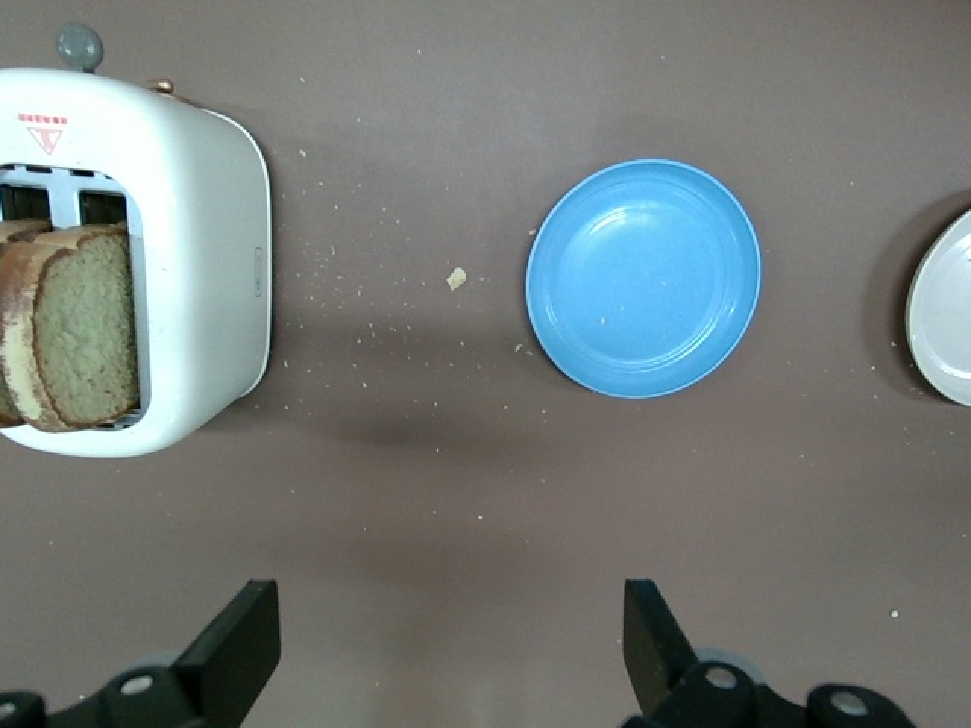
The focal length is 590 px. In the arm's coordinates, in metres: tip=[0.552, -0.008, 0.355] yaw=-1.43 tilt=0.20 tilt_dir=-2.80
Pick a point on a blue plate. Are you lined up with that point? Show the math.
Blue plate: pixel (645, 266)
Spot straight below the gripper: (461, 326)
Error right in the image ≈ 0.158 m
Error up in the image ≈ 0.048 m
Image right, in the arm's axes = (cos(yaw), sin(yaw)) = (cos(-1.43), sin(-1.43)) = (0.140, -0.990)
Image up, in the arm's axes = (-sin(yaw), cos(yaw)) = (0.990, 0.140)
Move = error right · image right + error up · image up = 0.158 · (0.140, -0.990) + 0.048 · (0.990, 0.140) = (0.070, -0.150) m
New position = tip + move = (0.552, -0.008) + (0.070, -0.150) = (0.622, -0.158) m
Length of the move = √(0.070² + (-0.150)²) = 0.166 m
Lined up (within 0.02 m)? 0.166 ≥ 0.02, so no
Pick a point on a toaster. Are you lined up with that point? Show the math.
Toaster: pixel (96, 147)
Spot straight below the gripper: (461, 326)
Error right in the image ≈ -0.190 m
Error up in the image ≈ 0.138 m
Image right, in the arm's axes = (cos(yaw), sin(yaw)) = (cos(-1.43), sin(-1.43)) = (0.140, -0.990)
Image up, in the arm's axes = (-sin(yaw), cos(yaw)) = (0.990, 0.140)
Move = error right · image right + error up · image up = -0.190 · (0.140, -0.990) + 0.138 · (0.990, 0.140) = (0.110, 0.207) m
New position = tip + move = (0.552, -0.008) + (0.110, 0.207) = (0.662, 0.199) m
Length of the move = √(0.110² + 0.207²) = 0.234 m
Lined up (within 0.02 m)? 0.234 ≥ 0.02, so no
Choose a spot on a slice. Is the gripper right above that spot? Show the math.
Slice: pixel (69, 364)
Spot straight below the gripper: (461, 326)
Error right in the image ≈ -0.199 m
Error up in the image ≈ 0.029 m, after correcting for the viewing angle (in raw pixels, the point is below the landing spot)
Image right, in the arm's axes = (cos(yaw), sin(yaw)) = (cos(-1.43), sin(-1.43)) = (0.140, -0.990)
Image up, in the arm's axes = (-sin(yaw), cos(yaw)) = (0.990, 0.140)
Move = error right · image right + error up · image up = -0.199 · (0.140, -0.990) + 0.029 · (0.990, 0.140) = (0.001, 0.201) m
New position = tip + move = (0.552, -0.008) + (0.001, 0.201) = (0.553, 0.193) m
Length of the move = √(0.001² + 0.201²) = 0.201 m
Lined up (within 0.02 m)? 0.201 ≥ 0.02, so no
